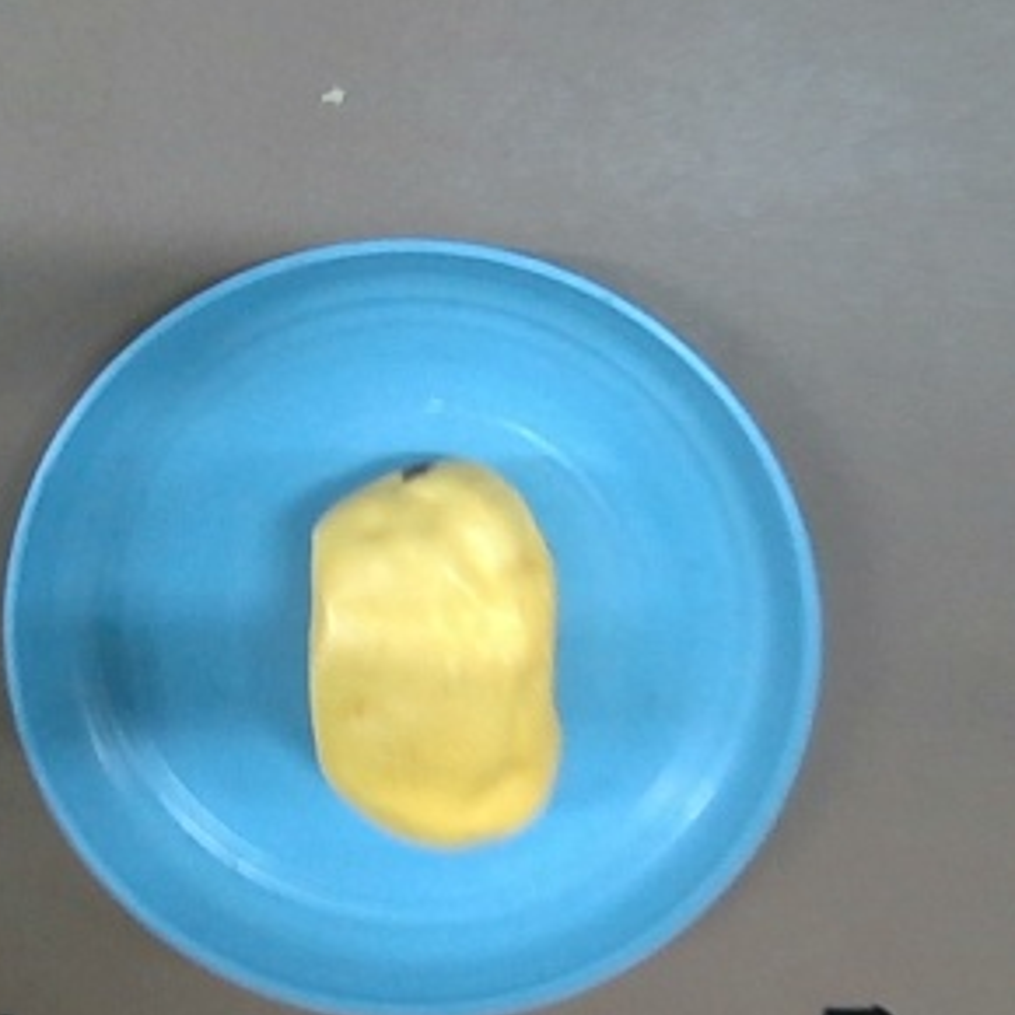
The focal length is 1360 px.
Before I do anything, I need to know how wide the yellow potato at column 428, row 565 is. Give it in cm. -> about 5.4 centimetres
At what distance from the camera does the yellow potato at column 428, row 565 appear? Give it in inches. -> about 11.6 inches
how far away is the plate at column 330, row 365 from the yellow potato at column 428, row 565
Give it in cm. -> about 6.1 centimetres
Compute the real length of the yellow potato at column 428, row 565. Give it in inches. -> about 3.4 inches
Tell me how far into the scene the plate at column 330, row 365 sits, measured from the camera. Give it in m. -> about 0.324 metres
